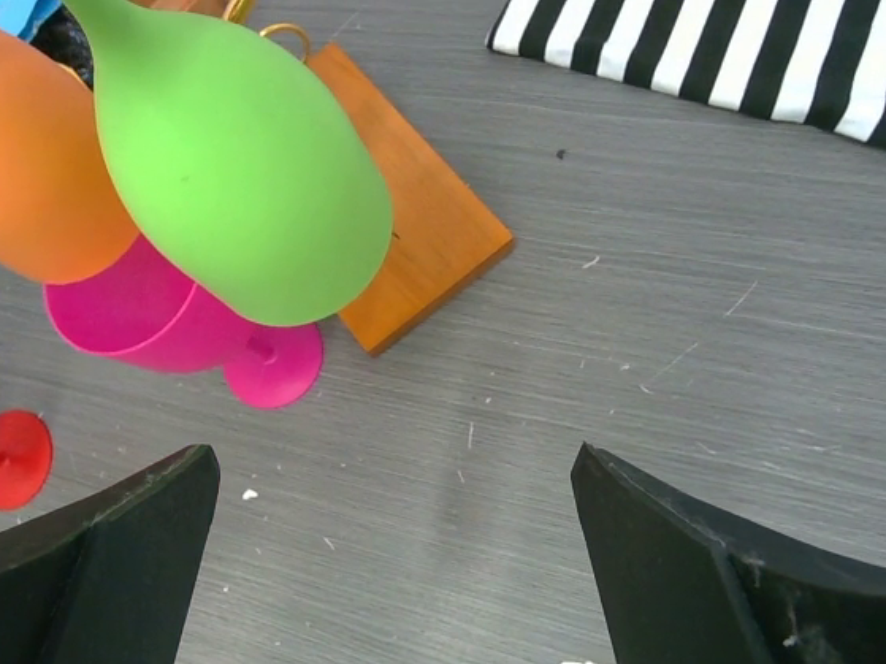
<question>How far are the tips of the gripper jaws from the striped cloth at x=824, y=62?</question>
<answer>~42.1 centimeters</answer>
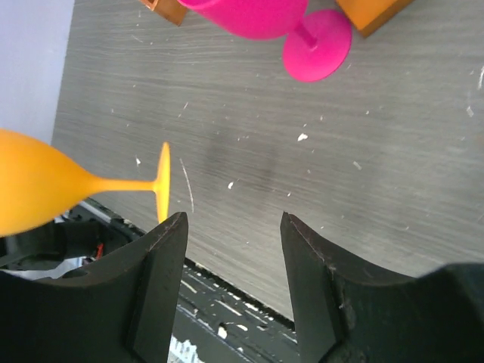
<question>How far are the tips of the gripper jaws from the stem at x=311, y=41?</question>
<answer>~23.5 centimeters</answer>
